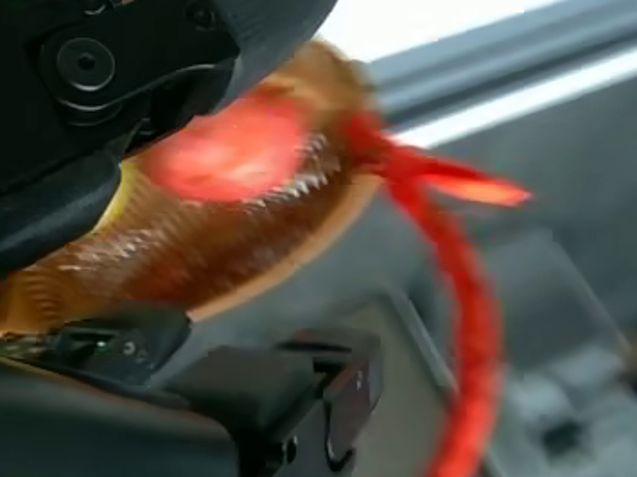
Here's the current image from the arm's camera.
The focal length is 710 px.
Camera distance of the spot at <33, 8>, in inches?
I'd estimate 3.2 in.

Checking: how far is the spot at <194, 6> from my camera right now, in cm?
I'd estimate 9.1 cm.

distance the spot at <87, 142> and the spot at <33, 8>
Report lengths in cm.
Straight line: 1.8 cm.

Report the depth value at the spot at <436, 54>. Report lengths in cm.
Somewhere near 47.5 cm.

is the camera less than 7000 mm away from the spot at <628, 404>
Yes.

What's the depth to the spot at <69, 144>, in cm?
Roughly 8.0 cm.

